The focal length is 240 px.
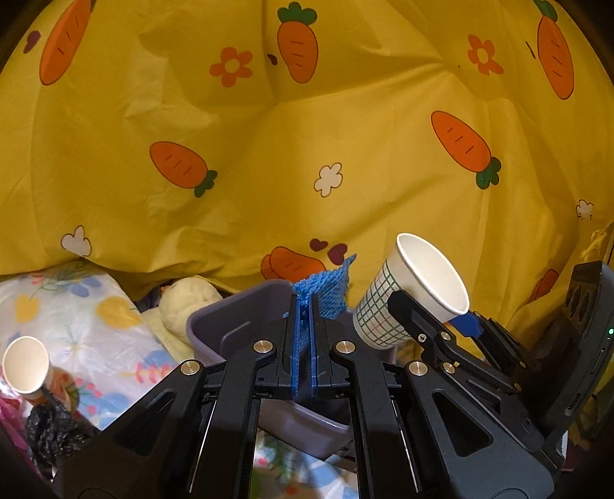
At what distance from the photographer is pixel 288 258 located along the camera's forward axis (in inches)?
19.25

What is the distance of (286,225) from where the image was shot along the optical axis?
0.484 metres

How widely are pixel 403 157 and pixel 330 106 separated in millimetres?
179

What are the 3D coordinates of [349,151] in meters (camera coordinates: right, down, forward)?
(0.086, -0.175, 0.411)

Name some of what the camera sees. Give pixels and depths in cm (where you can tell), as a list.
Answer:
- crumpled black bag (50, 426)
- bin (230, 326): 31.2 cm
- pale round plush toy (184, 303): 35.4 cm

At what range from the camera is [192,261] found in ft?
1.616

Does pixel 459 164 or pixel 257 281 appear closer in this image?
pixel 459 164

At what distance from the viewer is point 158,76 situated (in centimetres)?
26.8

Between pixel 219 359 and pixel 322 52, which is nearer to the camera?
pixel 219 359

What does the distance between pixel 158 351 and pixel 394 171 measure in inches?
18.39

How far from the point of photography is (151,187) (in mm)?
367

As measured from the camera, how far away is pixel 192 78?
30.6cm

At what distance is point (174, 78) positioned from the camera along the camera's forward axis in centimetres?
29.0

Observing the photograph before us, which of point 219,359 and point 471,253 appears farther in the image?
point 471,253

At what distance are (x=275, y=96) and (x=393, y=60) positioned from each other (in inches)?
10.25

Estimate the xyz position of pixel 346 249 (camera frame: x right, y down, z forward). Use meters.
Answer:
(0.085, 0.010, 0.469)

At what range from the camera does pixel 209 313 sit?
0.261 meters

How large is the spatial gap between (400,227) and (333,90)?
11.86 inches
